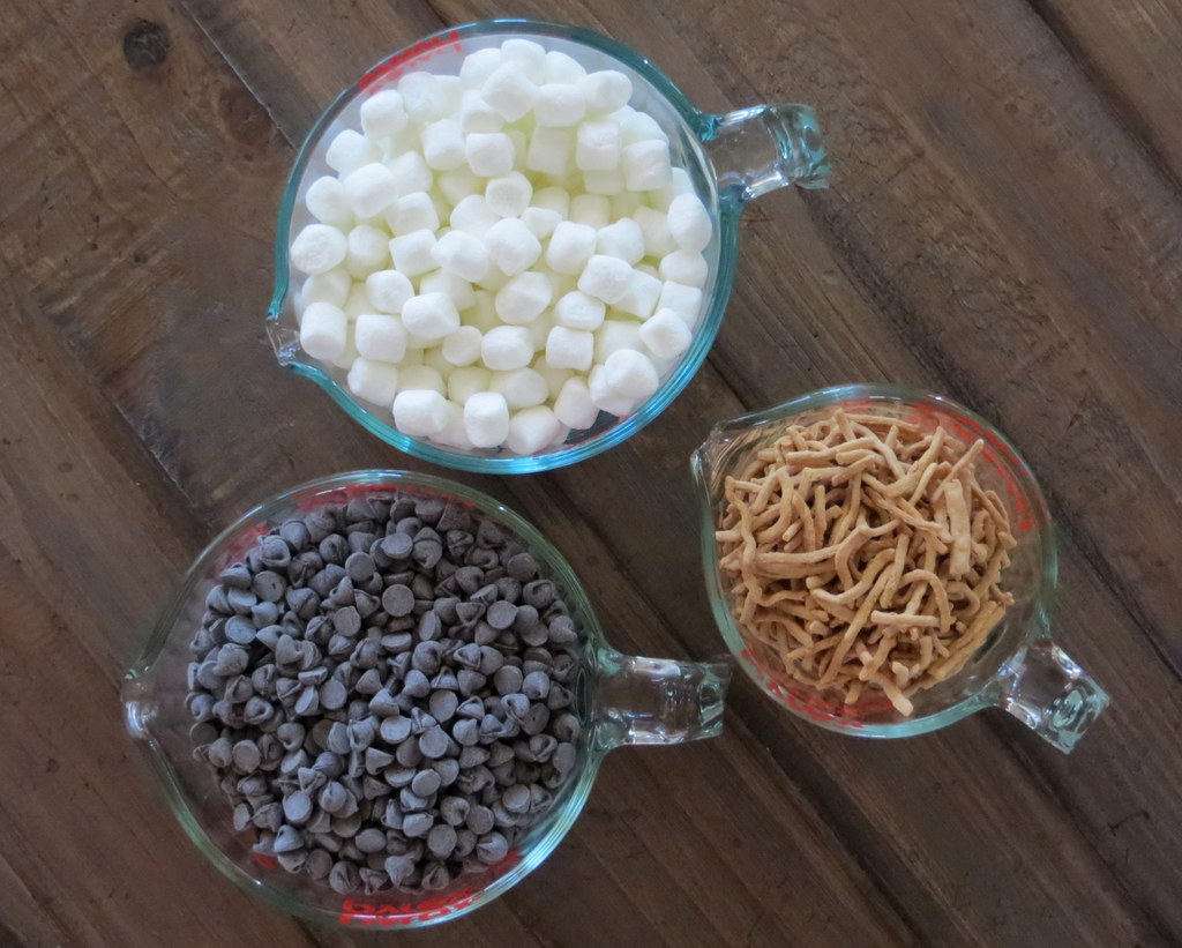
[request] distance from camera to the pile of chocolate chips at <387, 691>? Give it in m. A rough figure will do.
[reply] 0.35 m
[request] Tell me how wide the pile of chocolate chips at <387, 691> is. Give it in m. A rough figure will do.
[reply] 0.10 m
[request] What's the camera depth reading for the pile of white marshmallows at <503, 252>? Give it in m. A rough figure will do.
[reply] 0.35 m
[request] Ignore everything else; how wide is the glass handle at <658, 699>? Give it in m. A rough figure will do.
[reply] 0.02 m
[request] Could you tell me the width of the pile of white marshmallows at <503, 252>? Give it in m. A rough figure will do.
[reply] 0.11 m
